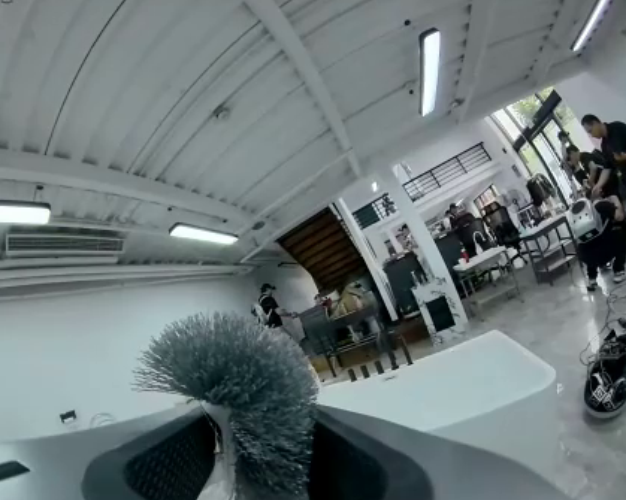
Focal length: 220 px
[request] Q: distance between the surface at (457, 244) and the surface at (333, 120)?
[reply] 2.6 m
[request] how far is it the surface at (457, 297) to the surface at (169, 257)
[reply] 4.2 m
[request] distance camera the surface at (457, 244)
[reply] 3.4 m
